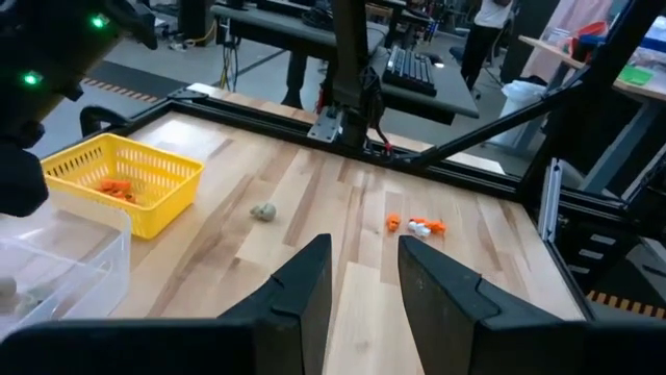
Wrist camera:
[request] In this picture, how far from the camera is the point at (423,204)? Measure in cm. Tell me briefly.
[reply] In camera coordinates, the point at (423,204) has a depth of 58.0 cm.
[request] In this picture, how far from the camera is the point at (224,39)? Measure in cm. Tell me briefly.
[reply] In camera coordinates, the point at (224,39) has a depth of 104.0 cm.
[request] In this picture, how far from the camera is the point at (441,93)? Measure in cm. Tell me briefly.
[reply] In camera coordinates, the point at (441,93) has a depth of 97.5 cm.
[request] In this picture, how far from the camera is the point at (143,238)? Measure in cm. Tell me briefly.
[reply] In camera coordinates, the point at (143,238) has a depth of 38.8 cm.
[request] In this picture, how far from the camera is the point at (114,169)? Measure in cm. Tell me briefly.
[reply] In camera coordinates, the point at (114,169) has a depth of 46.4 cm.
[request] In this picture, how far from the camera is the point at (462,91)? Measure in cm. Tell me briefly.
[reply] In camera coordinates, the point at (462,91) has a depth of 105.5 cm.
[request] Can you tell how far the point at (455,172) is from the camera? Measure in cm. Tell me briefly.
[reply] Measured from the camera, the point at (455,172) is 69.7 cm away.
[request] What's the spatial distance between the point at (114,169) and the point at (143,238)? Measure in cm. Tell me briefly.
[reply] Straight-line distance, the point at (114,169) to the point at (143,238): 14.1 cm.
